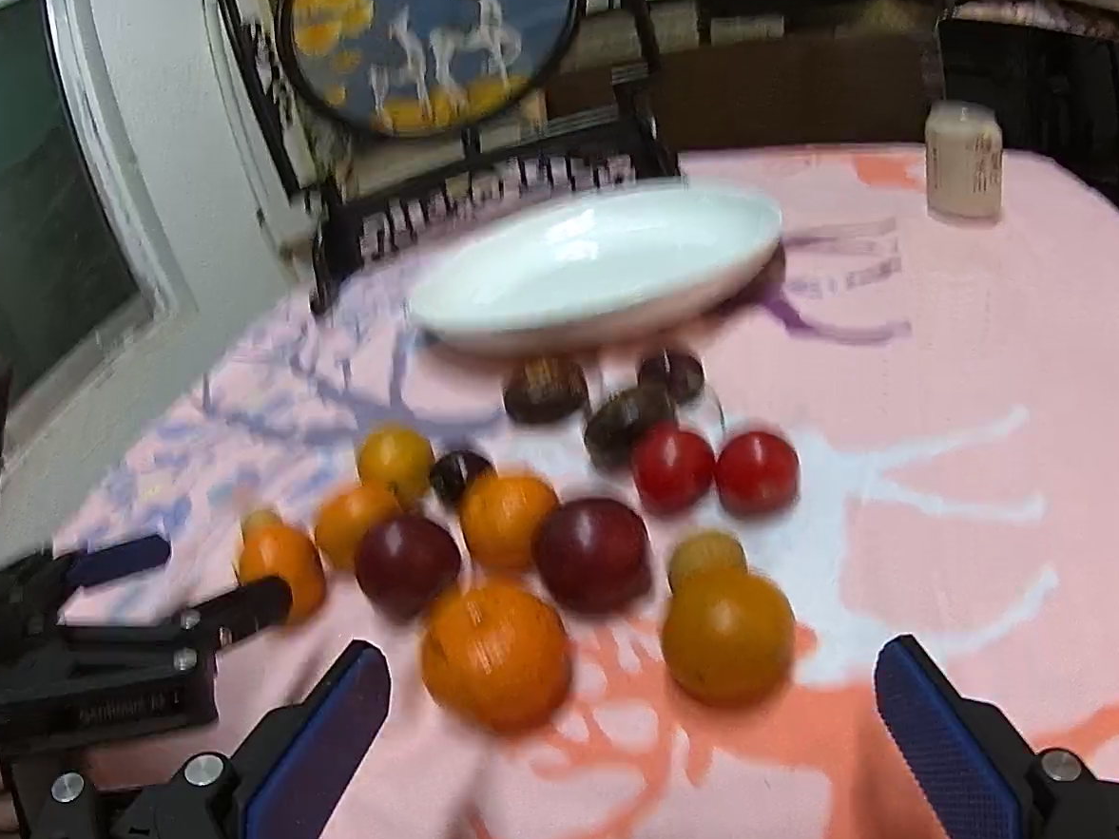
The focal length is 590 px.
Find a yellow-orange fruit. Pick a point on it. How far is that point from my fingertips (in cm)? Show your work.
Where the fingertips would meet: at (639, 638), depth ≈ 12.9 cm
Yellow-orange fruit: at (726, 637), depth ≈ 14.6 cm
Ahead = object depth − fingertip depth = 14.6 − 12.9 = 1.7 cm
Right of the fingertips ≈ 2.3 cm
Down from the fingertips ≈ 0.5 cm
Straight-line distance = √(ahead² + right² + down²) = √(1.7² + 2.3² + 0.5²) = 2.9 cm
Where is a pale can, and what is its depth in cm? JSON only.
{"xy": [964, 159], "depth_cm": 34.4}
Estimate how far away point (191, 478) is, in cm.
33.7
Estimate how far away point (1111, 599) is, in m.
0.144
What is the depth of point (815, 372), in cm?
26.8
